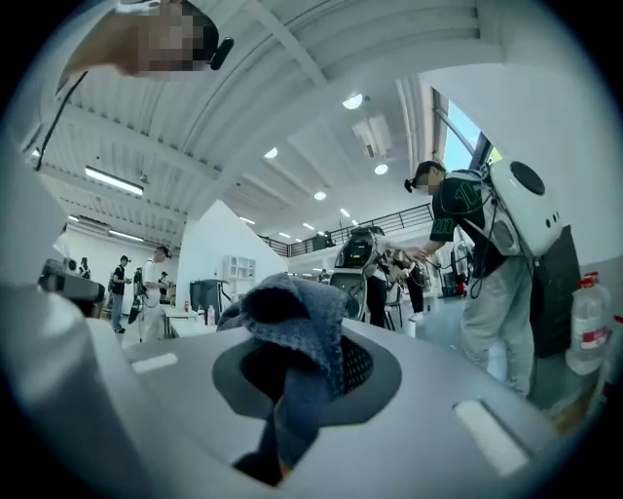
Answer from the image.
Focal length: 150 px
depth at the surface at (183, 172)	1.8 metres
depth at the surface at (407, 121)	2.9 metres
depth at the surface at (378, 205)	6.3 metres
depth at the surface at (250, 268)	4.5 metres
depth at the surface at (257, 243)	5.1 metres
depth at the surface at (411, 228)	5.3 metres
